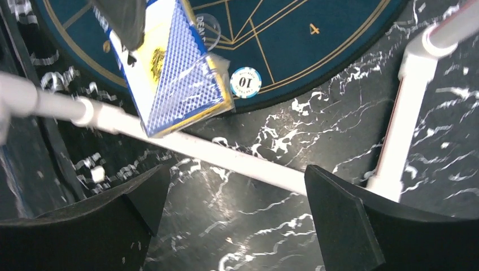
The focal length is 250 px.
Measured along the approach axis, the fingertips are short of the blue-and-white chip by 0.17 m.
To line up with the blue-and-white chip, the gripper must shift right.
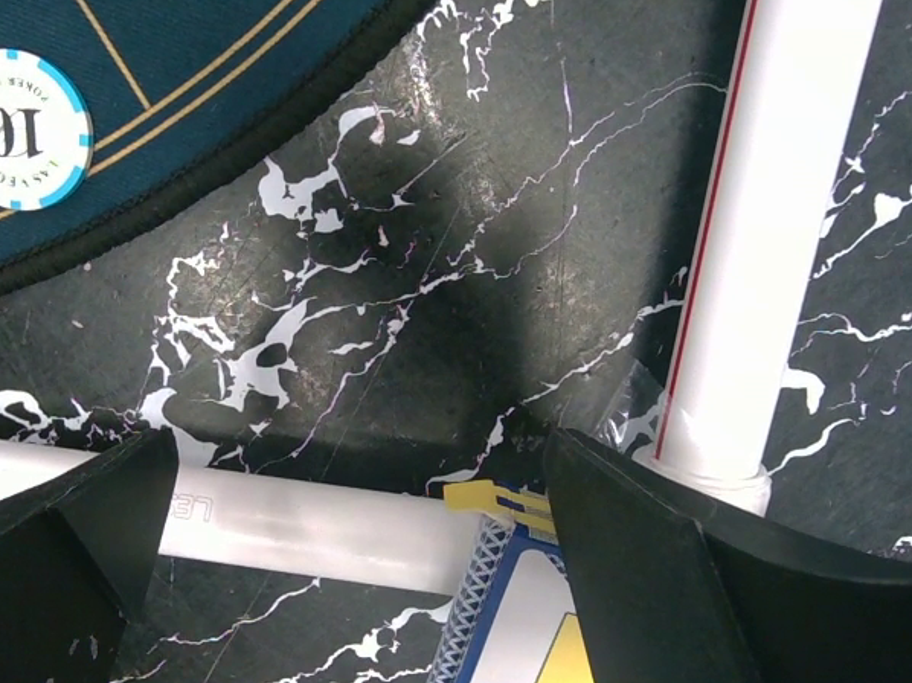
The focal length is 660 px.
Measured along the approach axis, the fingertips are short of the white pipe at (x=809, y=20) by 0.06 m.
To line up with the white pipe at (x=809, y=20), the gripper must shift right.
